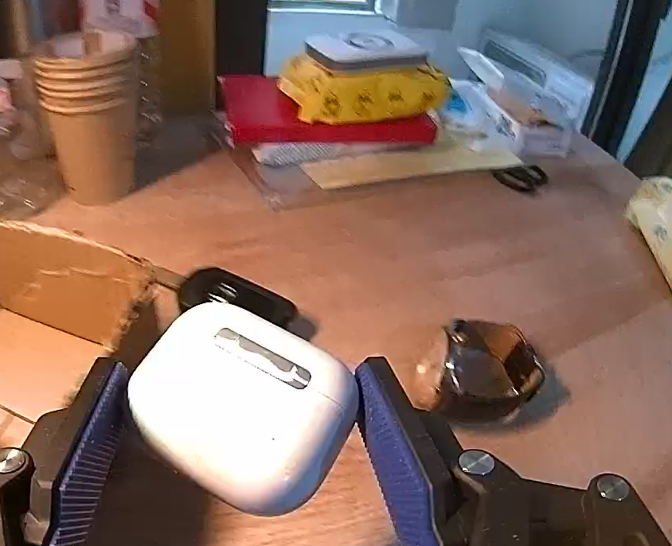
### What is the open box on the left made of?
It seems to be made of cardboard.

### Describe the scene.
A gripper with blue ridged pads holds a white rounded case above a wooden table. Nearby are a cardboard box, a black object and a shiny brown item. Stacked paper cups, a red item with a yellow packet on it, and scissors sit further back.

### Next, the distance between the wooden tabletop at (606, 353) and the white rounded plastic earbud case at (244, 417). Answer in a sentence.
The white rounded plastic earbud case at (244, 417) lies at a distance from the wooden tabletop at (606, 353) of about 10.6 inches.

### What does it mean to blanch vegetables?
Boil briefly, then cool in ice water

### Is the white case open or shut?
Shut

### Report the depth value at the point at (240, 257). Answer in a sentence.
The camera is separated from the point at (240, 257) by 12.0 inches.

